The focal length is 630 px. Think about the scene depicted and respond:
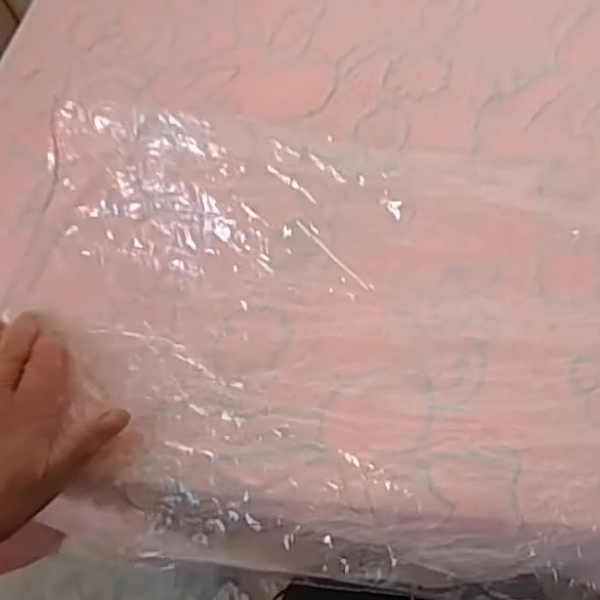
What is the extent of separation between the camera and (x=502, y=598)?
32.4 centimetres

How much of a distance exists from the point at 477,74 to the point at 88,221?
31.9 cm

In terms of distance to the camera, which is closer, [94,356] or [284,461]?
[284,461]

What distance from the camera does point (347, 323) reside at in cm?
42.0

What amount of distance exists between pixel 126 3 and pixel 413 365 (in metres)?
0.418

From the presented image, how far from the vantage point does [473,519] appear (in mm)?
344

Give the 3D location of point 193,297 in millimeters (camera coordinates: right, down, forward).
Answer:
(-67, 1, 446)

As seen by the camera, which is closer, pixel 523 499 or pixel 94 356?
pixel 523 499

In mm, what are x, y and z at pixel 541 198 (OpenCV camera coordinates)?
(170, -71, 428)

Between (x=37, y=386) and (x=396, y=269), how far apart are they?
0.230m

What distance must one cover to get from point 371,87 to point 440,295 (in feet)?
0.665

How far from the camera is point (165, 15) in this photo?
1.968 ft

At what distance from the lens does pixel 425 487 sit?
357 millimetres

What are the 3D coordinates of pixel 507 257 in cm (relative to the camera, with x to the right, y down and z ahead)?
(14.4, -2.9, 42.1)

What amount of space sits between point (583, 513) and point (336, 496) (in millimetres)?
147

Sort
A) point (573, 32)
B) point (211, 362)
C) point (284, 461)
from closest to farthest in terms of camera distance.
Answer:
point (284, 461)
point (211, 362)
point (573, 32)

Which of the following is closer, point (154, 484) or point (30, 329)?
point (154, 484)

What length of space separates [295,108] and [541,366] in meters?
0.283

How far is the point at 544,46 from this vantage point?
528 millimetres

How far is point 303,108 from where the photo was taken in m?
0.526

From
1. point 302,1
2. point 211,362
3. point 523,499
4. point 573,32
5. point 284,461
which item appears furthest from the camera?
point 302,1

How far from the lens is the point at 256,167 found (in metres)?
0.454

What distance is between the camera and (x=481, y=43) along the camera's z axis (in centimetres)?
54.0
